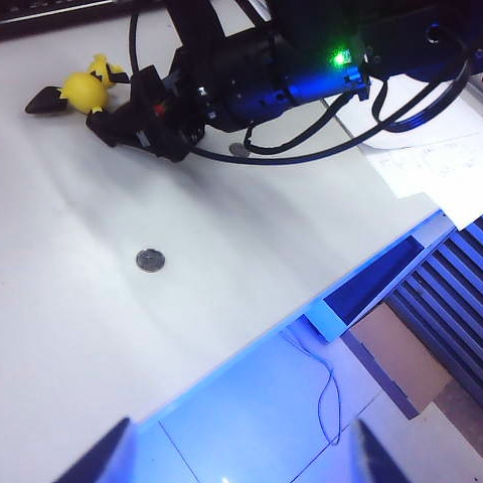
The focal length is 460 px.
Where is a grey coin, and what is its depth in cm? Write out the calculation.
Pixel: (150, 262)
Opposite edges: (136, 260), (165, 260)
Size in the image = 165 − 136 = 29 px
Actual size ≈ 1.9 cm
Distance = focal length × actual size / size in the image = 460 × 1.9 / 29 = 30.1 cm
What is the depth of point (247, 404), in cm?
108.9
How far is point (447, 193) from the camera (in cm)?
48.0
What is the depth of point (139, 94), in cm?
30.3
